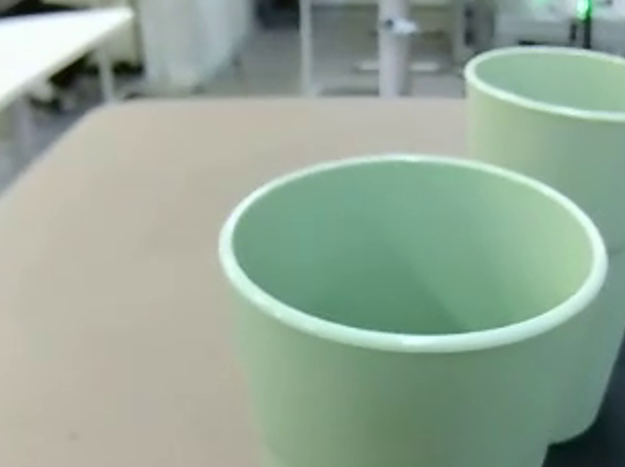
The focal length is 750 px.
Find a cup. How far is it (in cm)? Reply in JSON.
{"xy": [410, 289], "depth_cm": 22.1}
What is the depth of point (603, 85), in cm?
29.0
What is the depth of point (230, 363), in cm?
39.3
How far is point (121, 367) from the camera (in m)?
0.396
